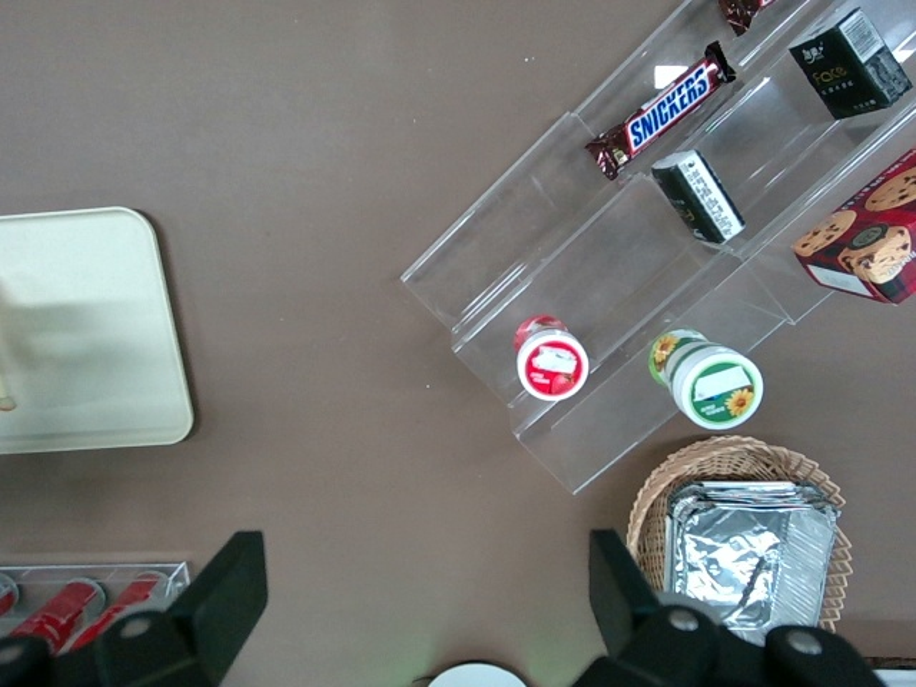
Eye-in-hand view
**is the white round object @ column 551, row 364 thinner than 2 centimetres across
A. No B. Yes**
A

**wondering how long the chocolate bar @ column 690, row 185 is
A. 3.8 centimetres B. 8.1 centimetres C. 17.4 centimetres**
B

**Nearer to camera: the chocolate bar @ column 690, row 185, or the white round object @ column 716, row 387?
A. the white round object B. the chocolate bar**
A

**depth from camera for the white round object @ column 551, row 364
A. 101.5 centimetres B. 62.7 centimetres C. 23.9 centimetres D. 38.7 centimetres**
D

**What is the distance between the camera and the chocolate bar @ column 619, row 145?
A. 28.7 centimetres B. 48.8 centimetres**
B

